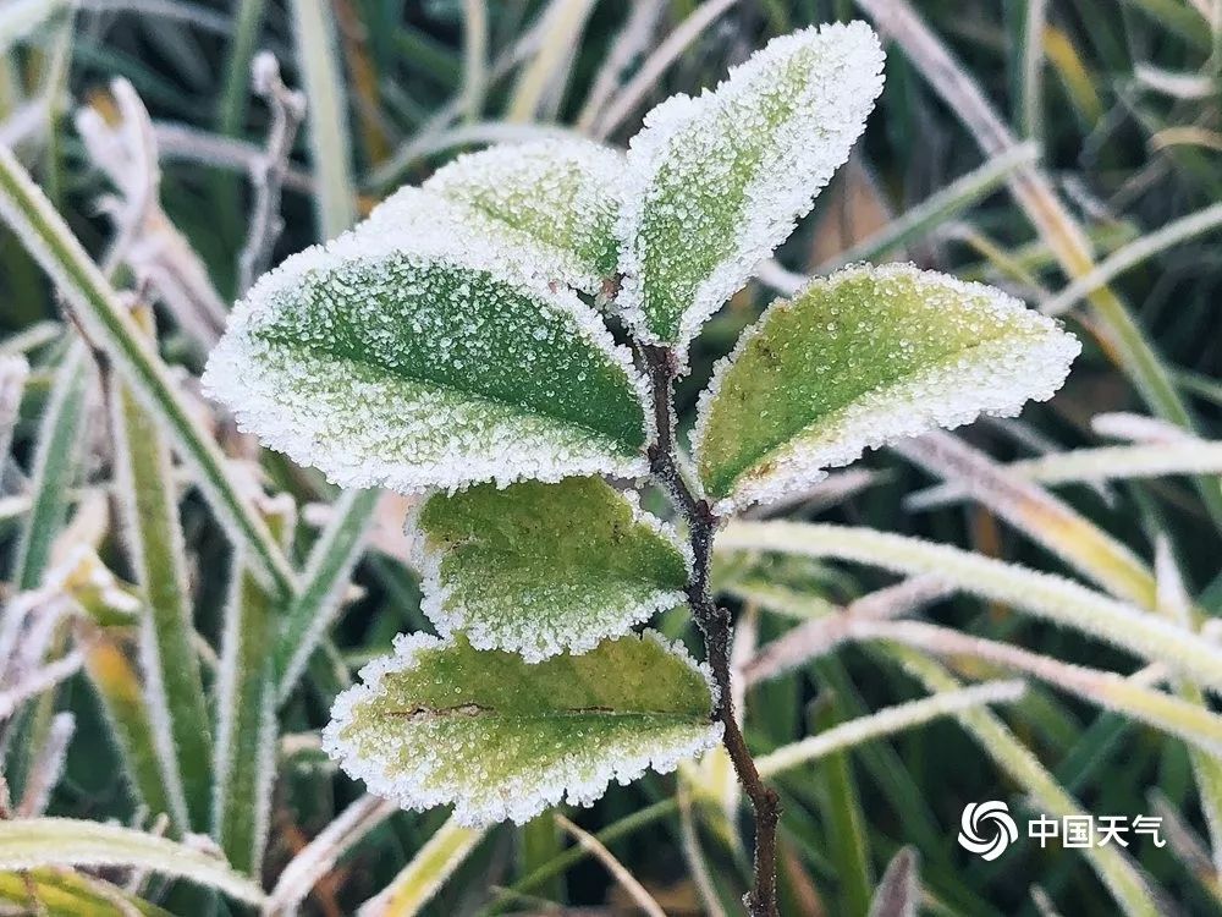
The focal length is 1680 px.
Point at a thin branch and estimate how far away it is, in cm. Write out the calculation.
Location: (269, 166)
Endpoints: (242, 294), (274, 59)
Span in the image = sqrt((274 - 242)**2 + (294 - 59)**2) = 237 px
Real span ~ 2.2 cm
Depth = focal length * real span / span in the image = 1680 * 2.2 / 237 = 15.6 cm
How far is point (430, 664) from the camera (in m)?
0.105
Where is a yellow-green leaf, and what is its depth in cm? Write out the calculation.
Location: (865, 374)
Endpoints: (693, 437), (1049, 319)
Span in the image = sqrt((1049 - 693)**2 + (437 - 319)**2) = 375 px
Real span ~ 2.3 cm
Depth = focal length * real span / span in the image = 1680 * 2.3 / 375 = 10.3 cm
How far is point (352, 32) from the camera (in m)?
0.215
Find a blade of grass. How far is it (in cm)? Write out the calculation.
Location: (161, 599)
Endpoints: (139, 313), (198, 830)
Span in the image = sqrt((198 - 139)**2 + (830 - 313)**2) = 520 px
Real span ~ 4.6 cm
Depth = focal length * real span / span in the image = 1680 * 4.6 / 520 = 14.9 cm
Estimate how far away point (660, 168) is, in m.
0.104
